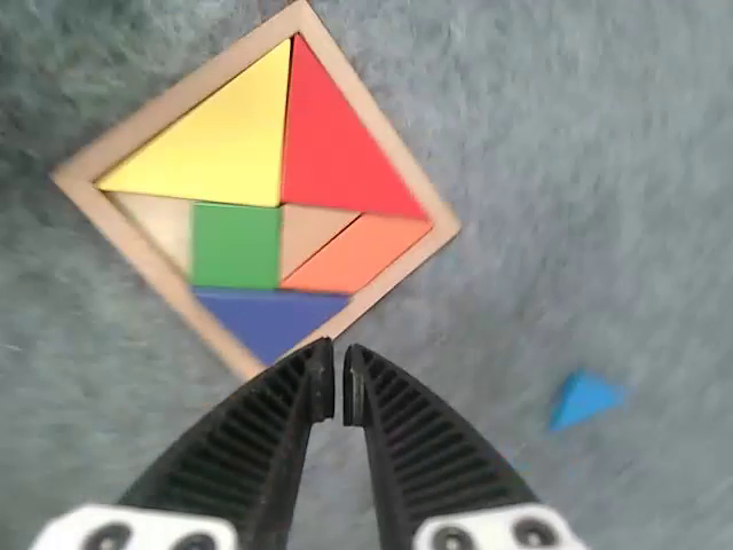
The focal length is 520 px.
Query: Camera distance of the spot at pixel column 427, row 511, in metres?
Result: 0.079
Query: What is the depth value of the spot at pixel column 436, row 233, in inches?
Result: 9.9
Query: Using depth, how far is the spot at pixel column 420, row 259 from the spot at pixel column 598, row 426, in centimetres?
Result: 15.2
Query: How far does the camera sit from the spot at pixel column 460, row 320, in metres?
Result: 0.266
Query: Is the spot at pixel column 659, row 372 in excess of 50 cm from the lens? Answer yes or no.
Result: no
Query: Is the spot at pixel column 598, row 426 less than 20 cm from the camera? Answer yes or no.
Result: no
